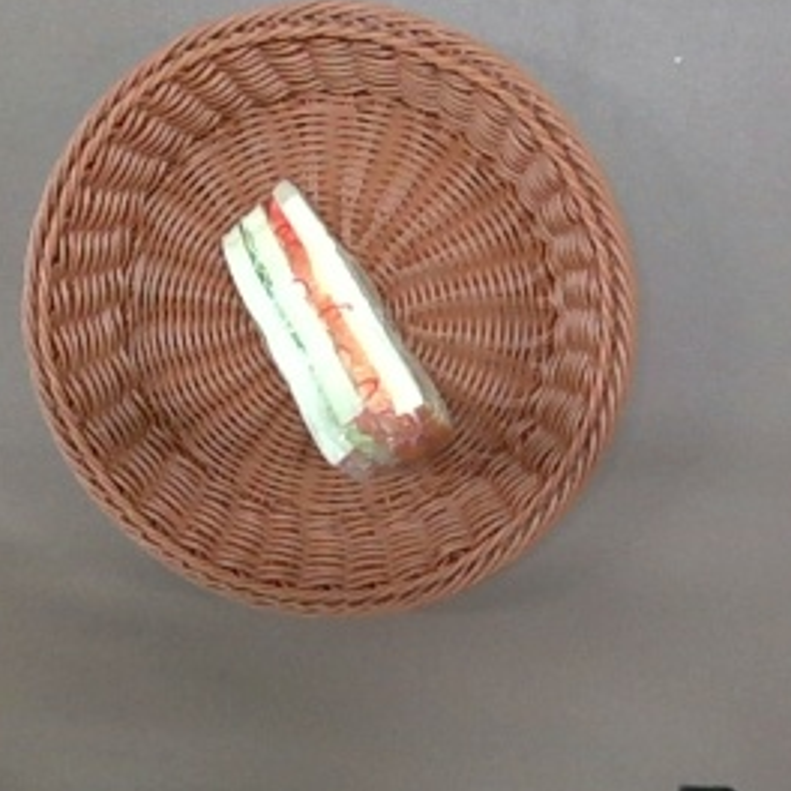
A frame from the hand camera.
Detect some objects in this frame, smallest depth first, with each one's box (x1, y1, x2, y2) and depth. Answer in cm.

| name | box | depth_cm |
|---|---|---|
| wrapped sandwich | [222, 183, 452, 476] | 49.6 |
| brown wicker basket | [24, 0, 635, 614] | 58.6 |

